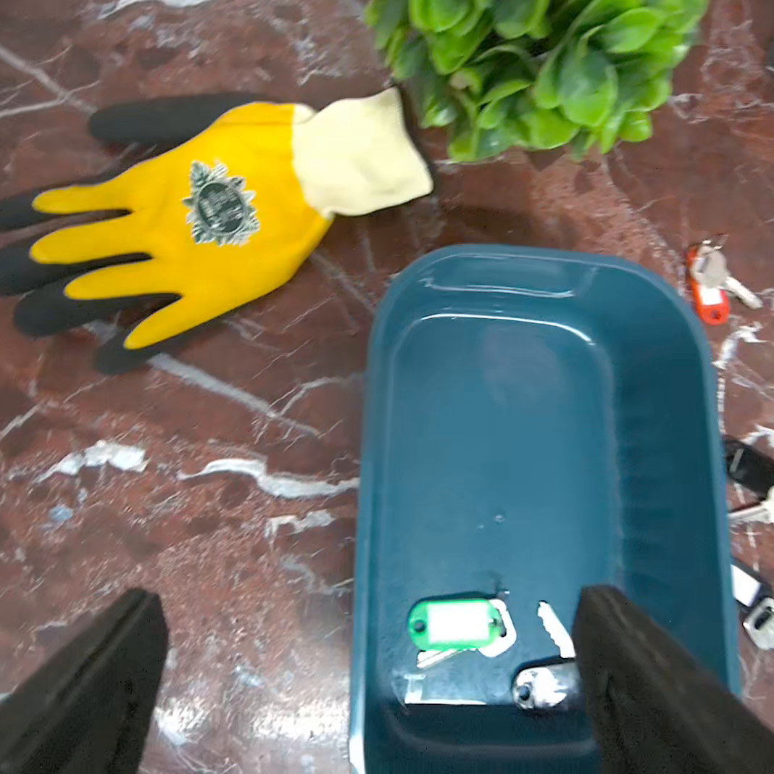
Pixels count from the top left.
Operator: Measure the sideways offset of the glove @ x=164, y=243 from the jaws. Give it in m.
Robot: 0.108 m left
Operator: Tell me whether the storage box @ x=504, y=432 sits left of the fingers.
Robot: no
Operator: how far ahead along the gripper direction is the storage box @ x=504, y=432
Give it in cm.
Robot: roughly 16.4 cm
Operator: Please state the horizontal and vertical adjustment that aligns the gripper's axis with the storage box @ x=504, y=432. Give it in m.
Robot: 0.078 m right / 0.084 m down
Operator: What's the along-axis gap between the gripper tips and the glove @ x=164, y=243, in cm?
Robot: roughly 19.2 cm
